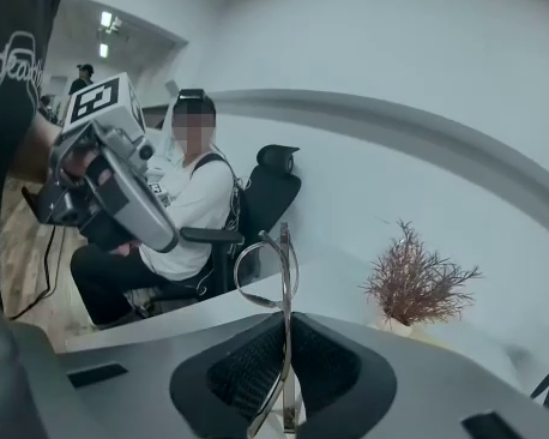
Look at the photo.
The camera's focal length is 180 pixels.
Operator: distance camera the point at (168,85)
Answer in centimetres. No need to be exact.
Robot: 182 cm.
Operator: How far away from the viewer does the point at (223,145) sit (centimetres)? No need to be exact.
Robot: 152 cm.
Operator: what's the real distance the point at (223,145) to the point at (348,94)
Answer in centimetres. No need to be exact.
Robot: 112 cm.
Operator: How far does the camera sit from the point at (417,217) (centimetres)? No need to be exact.
Robot: 68 cm.
